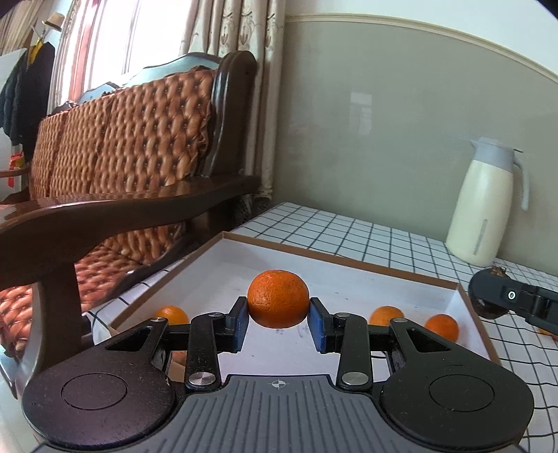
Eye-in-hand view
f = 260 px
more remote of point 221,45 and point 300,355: point 221,45
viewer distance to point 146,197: 14 inches
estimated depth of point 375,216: 25 inches
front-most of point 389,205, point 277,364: point 277,364
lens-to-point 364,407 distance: 2 inches
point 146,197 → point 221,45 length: 21 inches
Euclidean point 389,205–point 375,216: 2 inches
